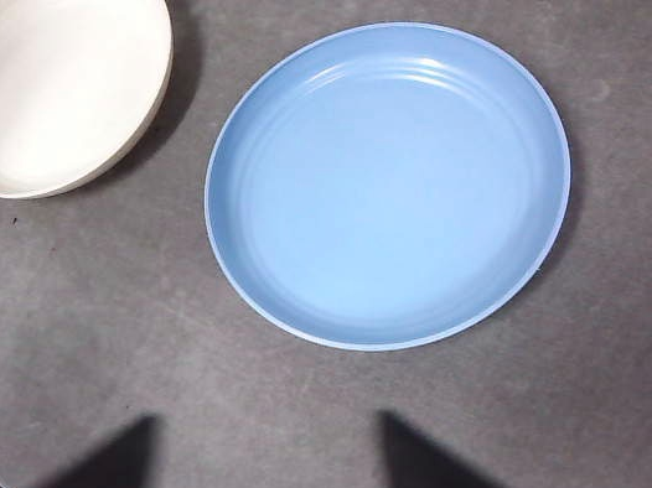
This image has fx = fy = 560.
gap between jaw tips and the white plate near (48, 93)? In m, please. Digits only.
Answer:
0.379
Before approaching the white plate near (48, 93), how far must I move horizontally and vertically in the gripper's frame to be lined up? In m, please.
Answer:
left 0.160, up 0.061
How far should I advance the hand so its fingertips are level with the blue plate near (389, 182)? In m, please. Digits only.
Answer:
0.232
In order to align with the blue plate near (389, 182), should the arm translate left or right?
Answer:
right
